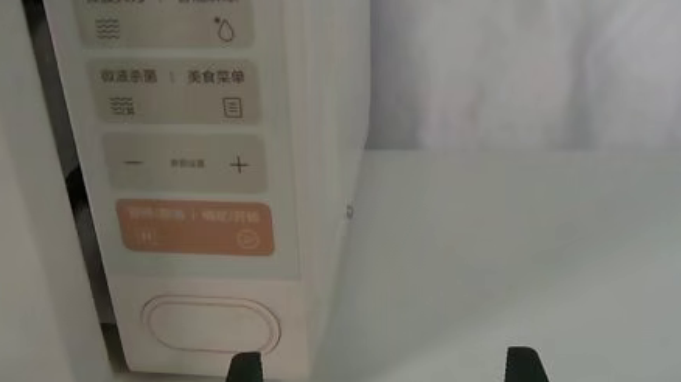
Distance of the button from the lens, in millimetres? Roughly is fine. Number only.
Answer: 243
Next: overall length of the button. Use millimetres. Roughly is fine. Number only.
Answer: 56
